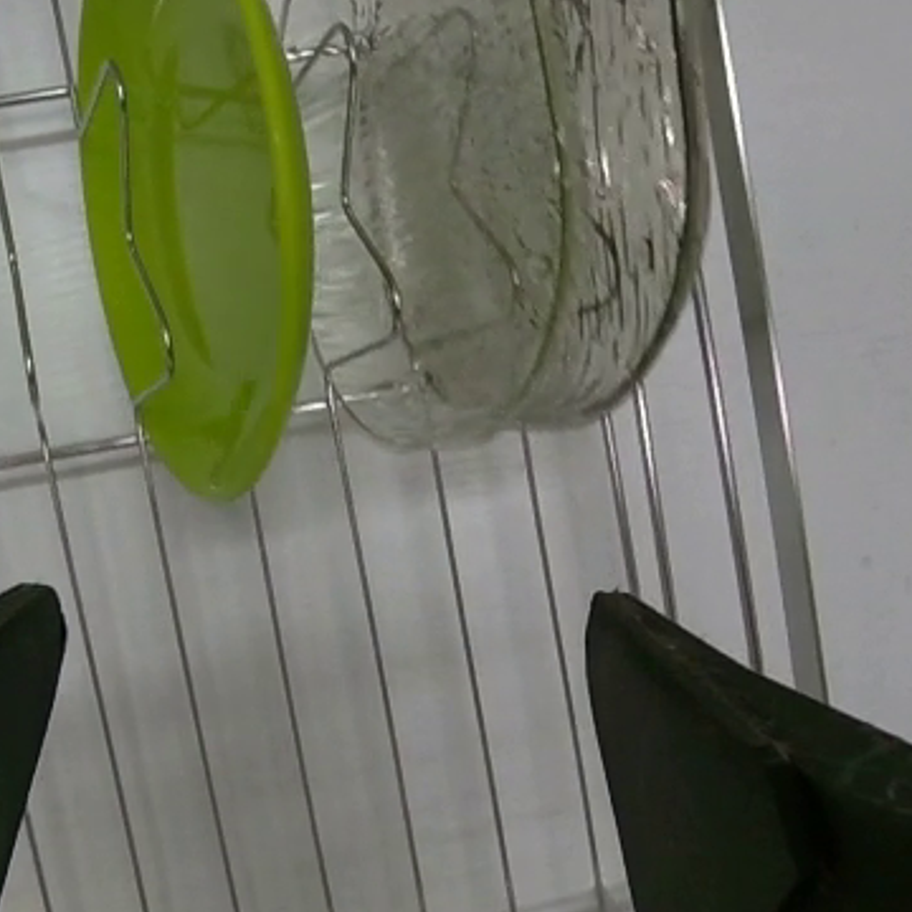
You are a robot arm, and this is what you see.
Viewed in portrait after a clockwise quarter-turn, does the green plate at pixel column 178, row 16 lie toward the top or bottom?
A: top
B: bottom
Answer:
A
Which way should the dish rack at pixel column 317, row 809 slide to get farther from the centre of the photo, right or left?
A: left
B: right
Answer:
A
